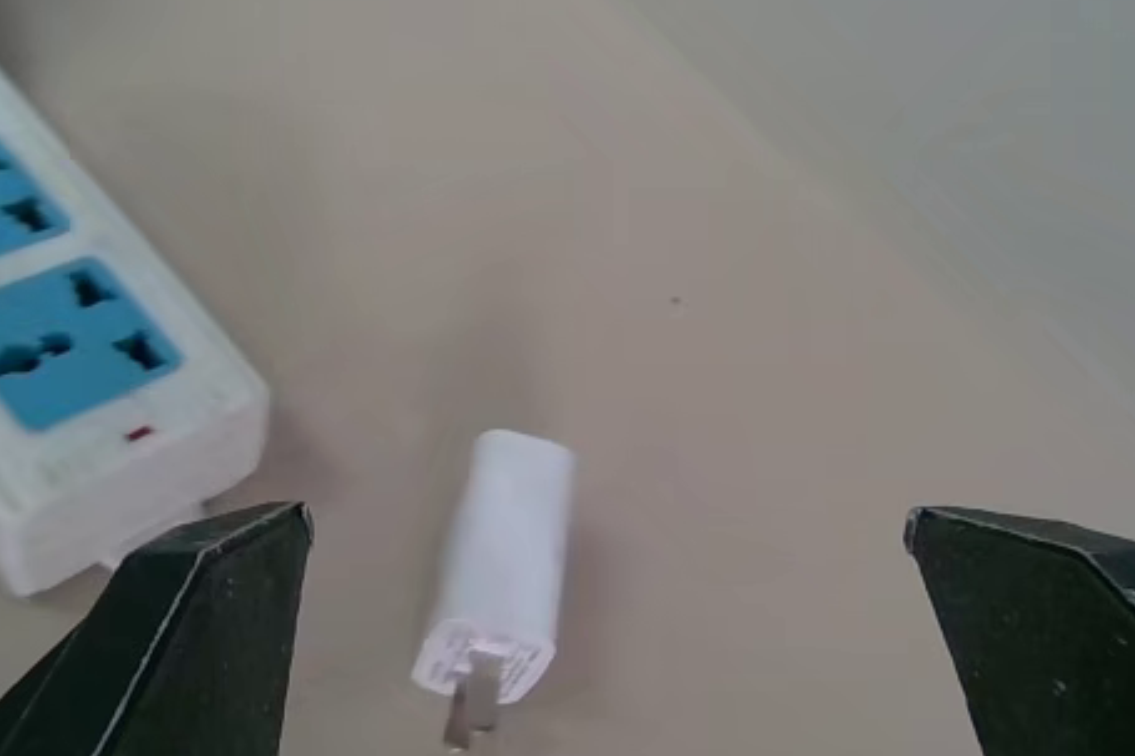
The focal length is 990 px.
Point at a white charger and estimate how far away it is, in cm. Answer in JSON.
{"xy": [497, 555], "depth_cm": 19.8}
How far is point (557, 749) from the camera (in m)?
0.212
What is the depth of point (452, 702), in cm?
21.3
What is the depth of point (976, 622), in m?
0.090
